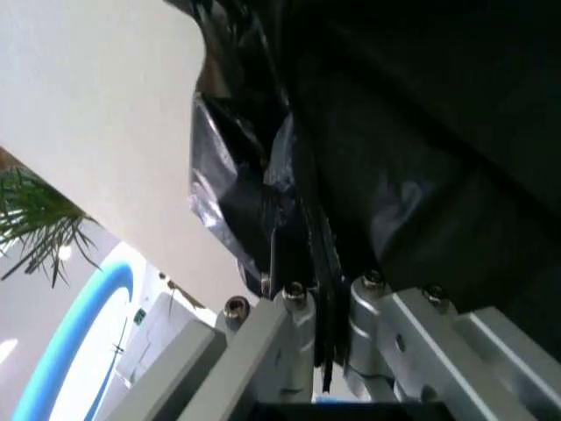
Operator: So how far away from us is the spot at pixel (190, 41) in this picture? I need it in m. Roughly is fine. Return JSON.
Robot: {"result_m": 0.28}
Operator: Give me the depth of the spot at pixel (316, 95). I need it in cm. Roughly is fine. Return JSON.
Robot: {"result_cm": 17}
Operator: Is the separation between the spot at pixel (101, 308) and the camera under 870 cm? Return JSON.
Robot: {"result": true}
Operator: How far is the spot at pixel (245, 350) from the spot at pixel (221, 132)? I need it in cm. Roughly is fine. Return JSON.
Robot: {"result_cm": 11}
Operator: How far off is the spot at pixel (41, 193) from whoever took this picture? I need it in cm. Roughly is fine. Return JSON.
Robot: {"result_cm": 123}
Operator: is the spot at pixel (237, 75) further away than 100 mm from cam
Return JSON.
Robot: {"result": true}
